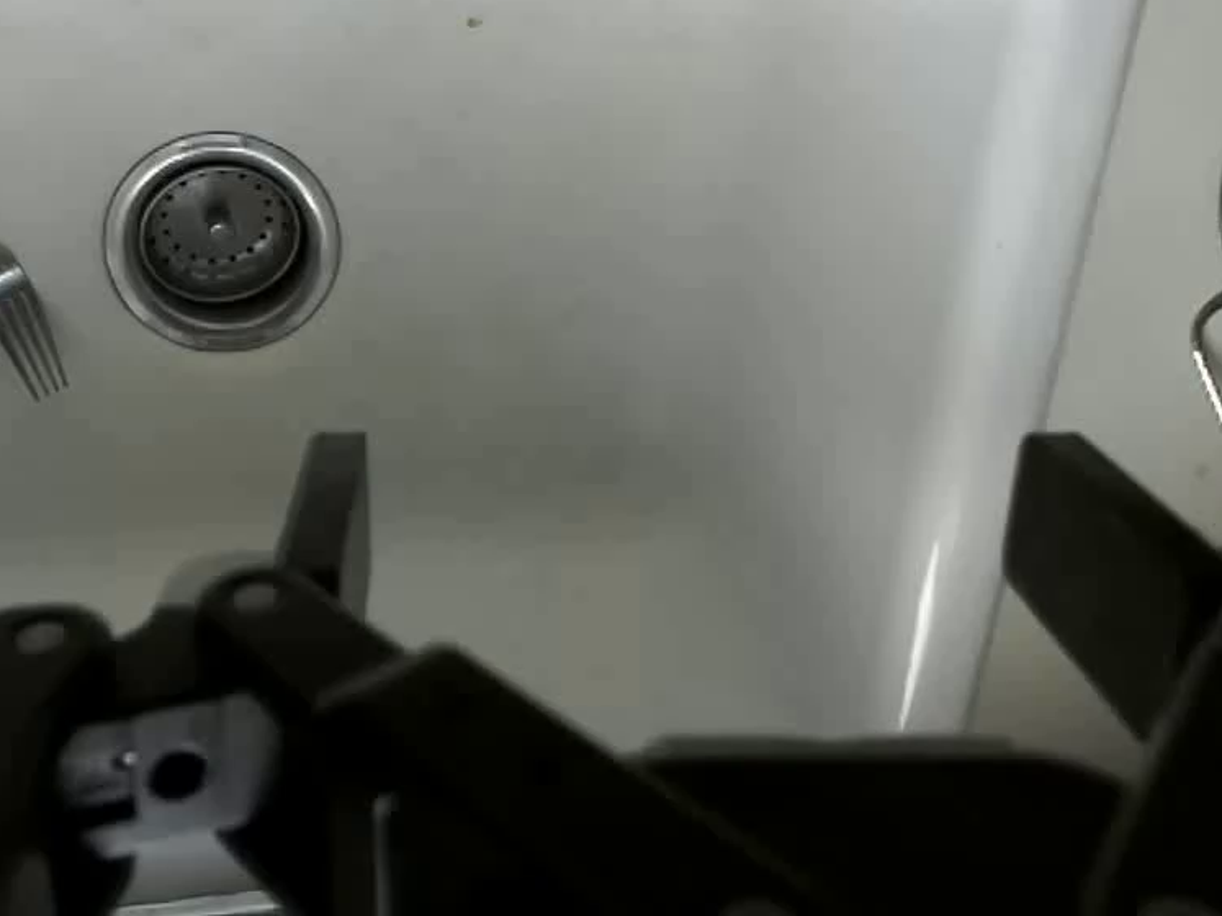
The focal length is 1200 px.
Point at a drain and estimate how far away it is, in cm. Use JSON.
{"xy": [218, 239], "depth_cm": 59.5}
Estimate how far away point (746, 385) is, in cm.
63.6
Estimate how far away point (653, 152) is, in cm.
60.8
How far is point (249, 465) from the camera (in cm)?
63.6
